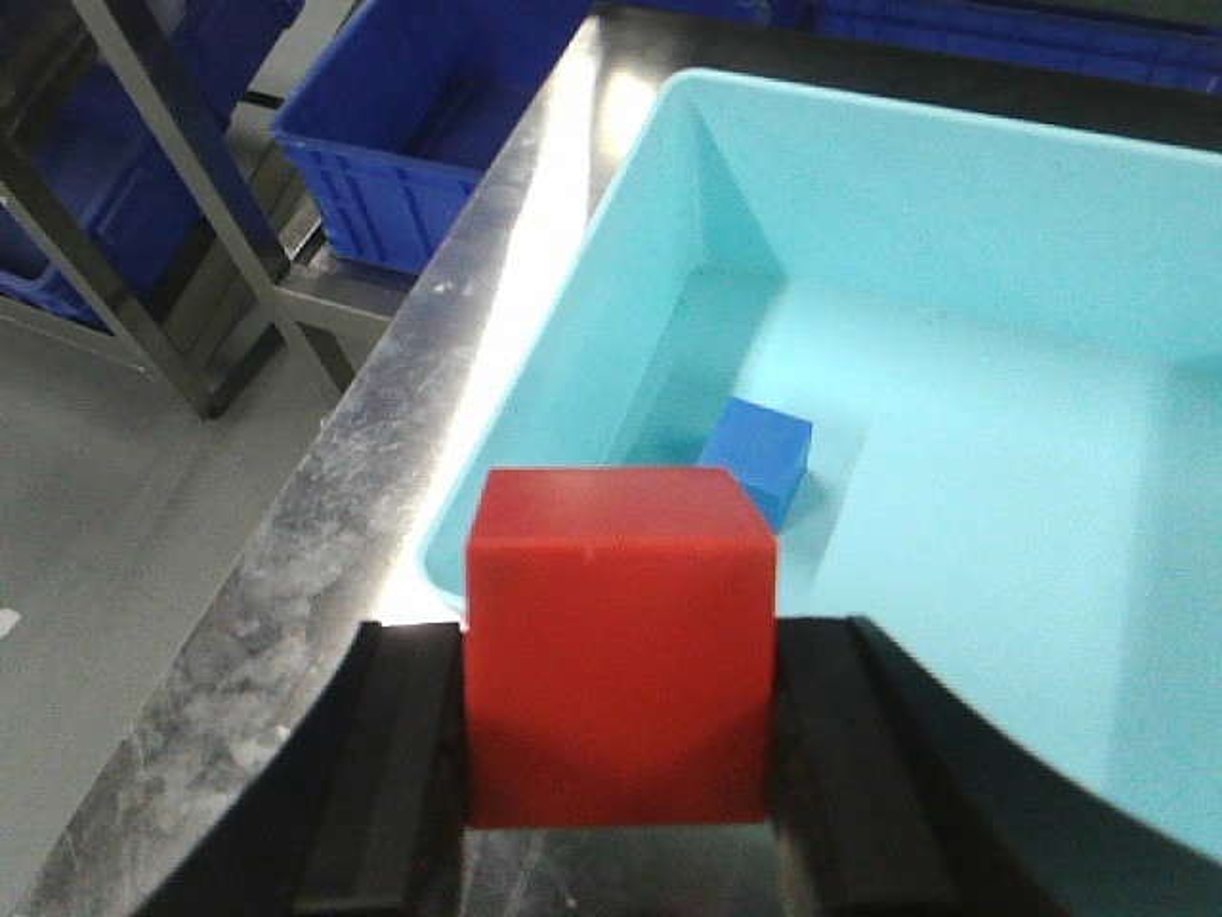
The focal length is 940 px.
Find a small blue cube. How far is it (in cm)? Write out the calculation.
Location: (760, 455)
Edges: (708, 438), (801, 479)
Apparent size = sqrt((801 - 708)^2 + (479 - 438)^2) = 102 px
True size ≈ 3.8 cm
Depth = focal length * true size / apparent size = 940 * 3.8 / 102 = 35.0 cm
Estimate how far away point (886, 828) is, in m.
0.079
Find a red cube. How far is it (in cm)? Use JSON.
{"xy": [621, 640], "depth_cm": 10.2}
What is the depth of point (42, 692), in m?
1.121
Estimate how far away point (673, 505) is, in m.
0.113
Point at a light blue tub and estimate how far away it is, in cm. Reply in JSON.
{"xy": [993, 247], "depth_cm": 38.0}
